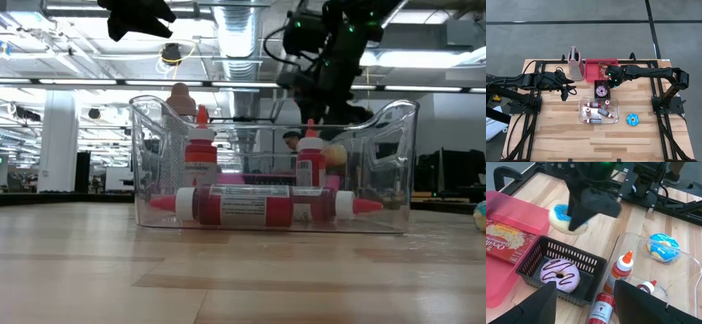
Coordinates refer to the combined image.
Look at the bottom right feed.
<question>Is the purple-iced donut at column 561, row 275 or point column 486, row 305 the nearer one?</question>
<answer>Point column 486, row 305 sits closer.</answer>
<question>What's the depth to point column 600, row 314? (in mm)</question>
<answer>Approximately 353 mm.</answer>
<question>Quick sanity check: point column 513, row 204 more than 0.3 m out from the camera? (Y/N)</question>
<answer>Y</answer>
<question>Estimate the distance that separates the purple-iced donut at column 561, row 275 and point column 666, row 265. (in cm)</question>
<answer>About 28.8 cm apart.</answer>
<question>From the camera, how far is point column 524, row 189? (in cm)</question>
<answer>62.4 cm or so.</answer>
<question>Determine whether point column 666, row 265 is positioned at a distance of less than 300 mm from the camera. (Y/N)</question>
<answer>N</answer>
